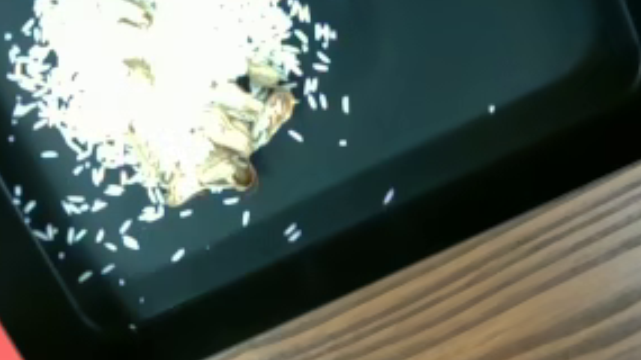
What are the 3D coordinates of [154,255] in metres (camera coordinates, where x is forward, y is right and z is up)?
(0.293, -0.068, -0.031)

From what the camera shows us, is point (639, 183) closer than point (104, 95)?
No

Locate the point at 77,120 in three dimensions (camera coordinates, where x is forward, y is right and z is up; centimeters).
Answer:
(27.7, -9.4, 2.3)

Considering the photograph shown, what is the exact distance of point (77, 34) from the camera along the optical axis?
26.7cm

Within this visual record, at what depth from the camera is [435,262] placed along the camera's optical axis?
30.3 cm

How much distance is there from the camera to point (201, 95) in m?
0.27

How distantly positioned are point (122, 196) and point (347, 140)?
9.2 cm

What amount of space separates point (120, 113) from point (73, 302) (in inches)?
3.28

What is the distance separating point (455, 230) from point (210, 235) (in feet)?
0.32

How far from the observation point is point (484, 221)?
26.7cm

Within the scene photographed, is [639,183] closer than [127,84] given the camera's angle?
No

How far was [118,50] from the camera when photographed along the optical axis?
0.27 m

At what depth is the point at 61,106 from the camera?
276mm

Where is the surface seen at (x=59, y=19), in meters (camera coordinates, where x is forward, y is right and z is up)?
(0.266, -0.098, 0.060)

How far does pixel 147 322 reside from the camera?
30.0 cm

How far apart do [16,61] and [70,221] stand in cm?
6.6

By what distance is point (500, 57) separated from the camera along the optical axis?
0.922ft

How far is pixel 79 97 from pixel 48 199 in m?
0.04

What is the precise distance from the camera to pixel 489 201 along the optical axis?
0.915ft

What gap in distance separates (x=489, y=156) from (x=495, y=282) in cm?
5.4

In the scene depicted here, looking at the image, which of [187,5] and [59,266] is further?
[59,266]
